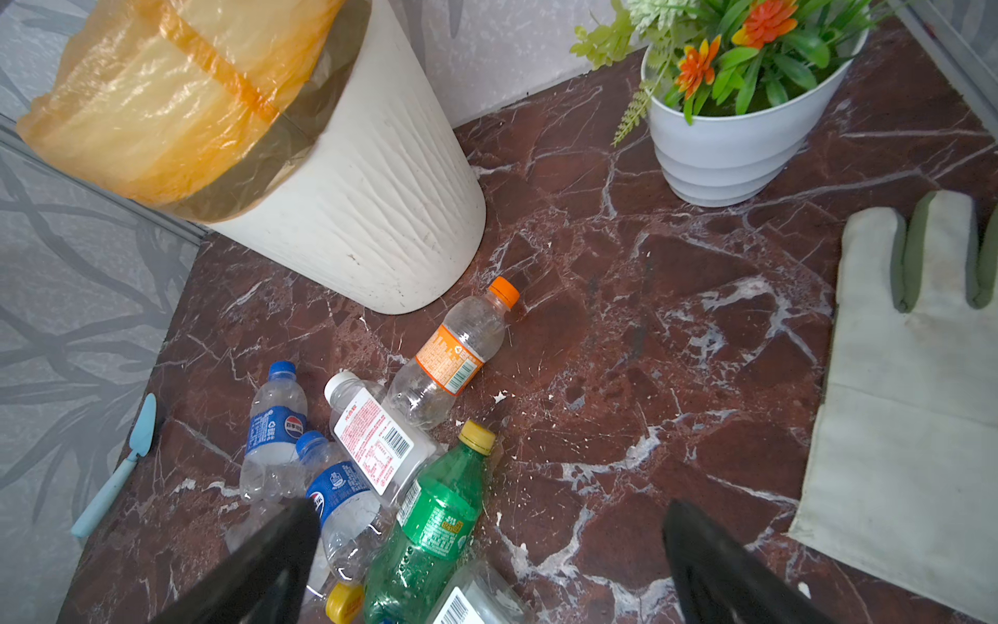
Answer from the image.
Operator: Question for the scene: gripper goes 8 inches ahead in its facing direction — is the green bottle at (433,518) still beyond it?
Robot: no
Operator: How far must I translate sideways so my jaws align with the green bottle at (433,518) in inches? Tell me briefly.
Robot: Roughly 1.5 inches to the left for the green bottle at (433,518).
